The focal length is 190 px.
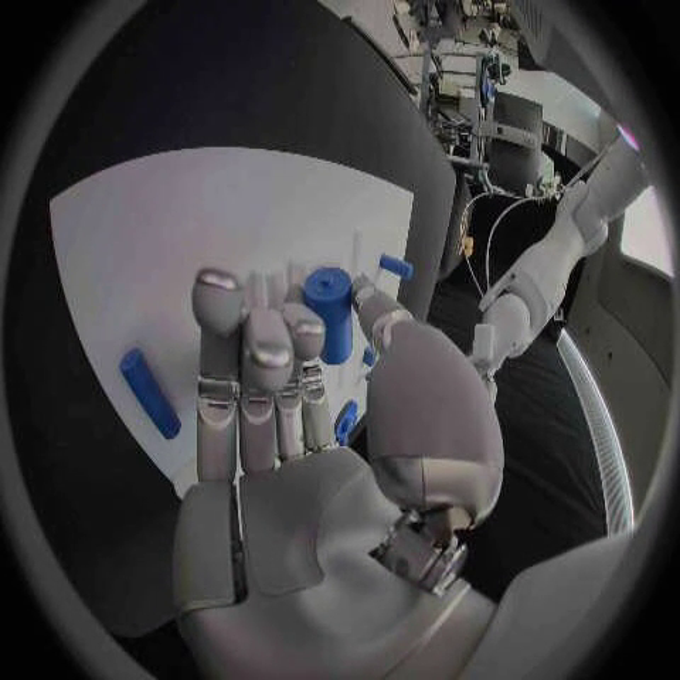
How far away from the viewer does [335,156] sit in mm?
138

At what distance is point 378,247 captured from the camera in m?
0.23

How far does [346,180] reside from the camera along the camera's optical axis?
0.510 feet

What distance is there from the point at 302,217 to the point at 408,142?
219 mm

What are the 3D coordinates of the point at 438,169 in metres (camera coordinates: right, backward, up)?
(0.237, -0.330, 0.309)

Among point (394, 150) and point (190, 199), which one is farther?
point (394, 150)

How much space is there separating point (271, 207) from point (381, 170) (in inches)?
6.08

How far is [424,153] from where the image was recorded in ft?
0.84

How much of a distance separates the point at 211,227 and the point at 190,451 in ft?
0.46

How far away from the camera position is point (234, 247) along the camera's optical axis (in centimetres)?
10.7

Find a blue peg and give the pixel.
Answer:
(148, 393)

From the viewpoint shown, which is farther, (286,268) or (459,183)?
(459,183)

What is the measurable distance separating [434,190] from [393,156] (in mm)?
222

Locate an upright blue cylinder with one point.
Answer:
[329, 313]

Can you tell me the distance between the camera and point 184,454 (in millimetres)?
117

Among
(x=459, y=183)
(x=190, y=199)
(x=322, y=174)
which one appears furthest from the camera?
(x=459, y=183)

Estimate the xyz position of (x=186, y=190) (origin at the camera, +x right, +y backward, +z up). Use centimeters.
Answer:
(-8.0, -7.2, 6.4)

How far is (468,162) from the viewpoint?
732 mm

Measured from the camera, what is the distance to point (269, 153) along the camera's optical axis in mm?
99
